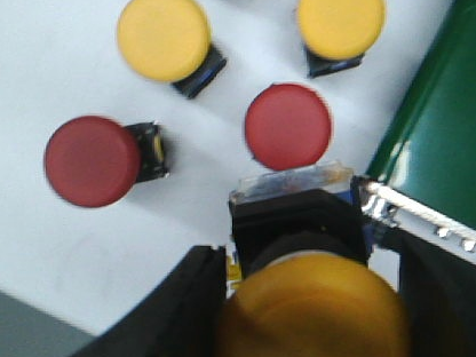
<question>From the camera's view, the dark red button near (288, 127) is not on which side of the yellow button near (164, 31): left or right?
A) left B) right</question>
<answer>A</answer>
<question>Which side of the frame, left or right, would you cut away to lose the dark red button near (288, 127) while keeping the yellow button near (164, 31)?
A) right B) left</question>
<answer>A</answer>
